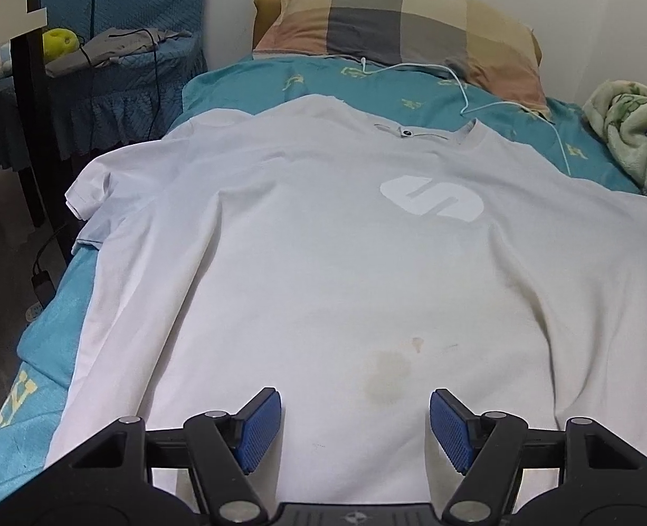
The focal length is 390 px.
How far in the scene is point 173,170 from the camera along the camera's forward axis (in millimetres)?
340

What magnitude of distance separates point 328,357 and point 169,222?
6.21 inches

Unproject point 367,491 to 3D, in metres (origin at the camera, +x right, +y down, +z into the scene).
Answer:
(0.018, 0.097, 0.148)

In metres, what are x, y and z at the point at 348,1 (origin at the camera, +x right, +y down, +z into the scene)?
(0.046, -0.650, 0.821)

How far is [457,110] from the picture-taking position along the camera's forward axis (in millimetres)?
624

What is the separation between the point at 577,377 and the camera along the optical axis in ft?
0.635

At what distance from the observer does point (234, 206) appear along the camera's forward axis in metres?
0.287

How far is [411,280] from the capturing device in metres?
0.256

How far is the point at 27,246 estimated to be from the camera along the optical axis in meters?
0.878

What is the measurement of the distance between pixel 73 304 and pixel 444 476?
258mm

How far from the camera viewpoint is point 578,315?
9.20 inches

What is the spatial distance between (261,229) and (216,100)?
0.383 metres

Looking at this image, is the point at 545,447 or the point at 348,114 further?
the point at 348,114

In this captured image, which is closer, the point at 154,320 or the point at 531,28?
the point at 154,320

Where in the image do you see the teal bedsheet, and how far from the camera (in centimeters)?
(406, 88), 66.4 centimeters

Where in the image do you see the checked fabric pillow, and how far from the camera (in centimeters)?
(398, 19), 81.9 centimeters

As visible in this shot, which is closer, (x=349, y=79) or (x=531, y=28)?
(x=349, y=79)

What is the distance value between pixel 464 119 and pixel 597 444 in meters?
0.616

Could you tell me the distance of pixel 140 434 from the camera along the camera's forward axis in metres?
0.083
